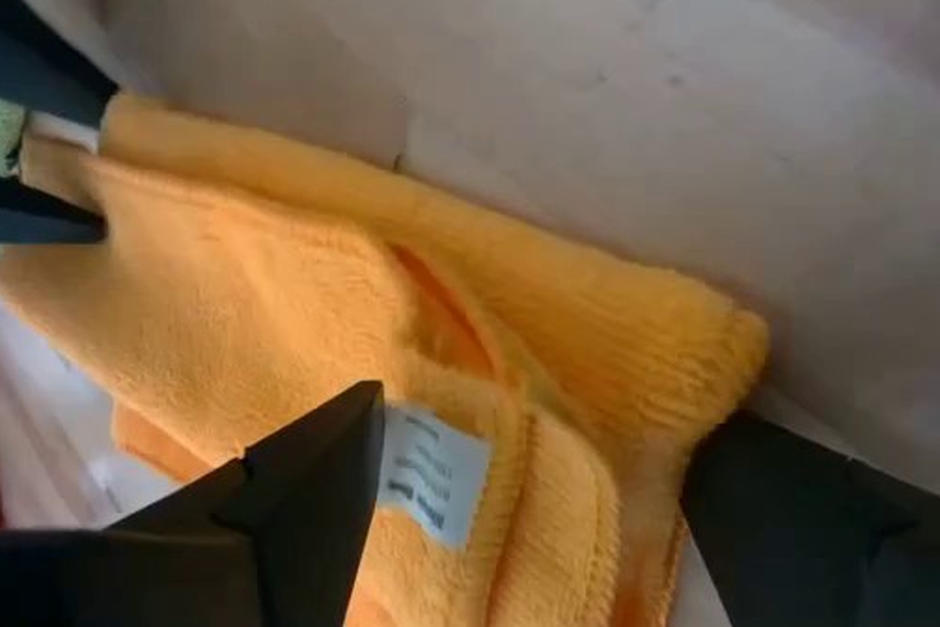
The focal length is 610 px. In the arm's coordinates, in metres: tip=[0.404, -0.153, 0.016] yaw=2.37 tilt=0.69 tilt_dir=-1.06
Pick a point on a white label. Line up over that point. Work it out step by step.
White label: at (435, 458)
Going straight down, the gripper lands at: (527, 407)
Offset right in the image ~ -0.011 m
Offset up in the image ~ -0.008 m
Image right, in the arm's axes = (cos(yaw), sin(yaw)) = (cos(2.37), sin(2.37)) = (-0.717, 0.697)
Image up, in the arm's axes = (-sin(yaw), cos(yaw)) = (-0.697, -0.717)
Move = offset right * image right + offset up * image up = -0.011 * (-0.717, 0.697) + (-0.008) * (-0.697, -0.717) = (0.013, -0.002) m
Goal = tip + move = (0.404, -0.153) + (0.013, -0.002) = (0.417, -0.155) m
Length of the move = sqrt(0.013**2 + (-0.002)**2) = 0.013 m
Lined up already (within 0.02 m)? 0.013 < 0.02, so yes
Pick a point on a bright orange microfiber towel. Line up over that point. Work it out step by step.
Bright orange microfiber towel: at (290, 277)
Going straight down, the gripper lands at: (527, 407)
Offset right in the image ~ -0.056 m
Offset up in the image ~ 0.021 m
Image right, in the arm's axes = (cos(yaw), sin(yaw)) = (cos(2.37), sin(2.37)) = (-0.717, 0.697)
Image up, in the arm's axes = (-sin(yaw), cos(yaw)) = (-0.697, -0.717)
Move = offset right * image right + offset up * image up = -0.056 * (-0.717, 0.697) + 0.021 * (-0.697, -0.717) = (0.026, -0.054) m
Goal = tip + move = (0.404, -0.153) + (0.026, -0.054) = (0.430, -0.207) m
Length of the move = sqrt(0.026**2 + (-0.054)**2) = 0.060 m
Lined up already (within 0.02 m)? 0.060 >= 0.02, so no
